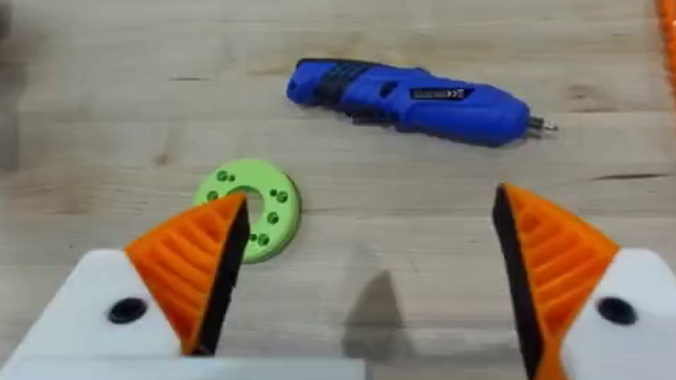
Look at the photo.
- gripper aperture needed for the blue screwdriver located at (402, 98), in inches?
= 2.0
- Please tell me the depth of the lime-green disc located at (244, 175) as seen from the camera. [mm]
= 442
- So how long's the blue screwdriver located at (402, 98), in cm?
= 23.1
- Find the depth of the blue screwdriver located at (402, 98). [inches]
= 16.7
